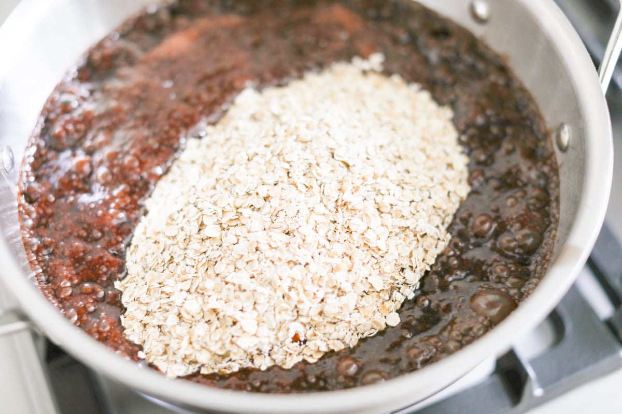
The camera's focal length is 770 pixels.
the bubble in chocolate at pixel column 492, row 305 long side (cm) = 2.1
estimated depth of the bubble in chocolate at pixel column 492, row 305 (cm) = 35.6
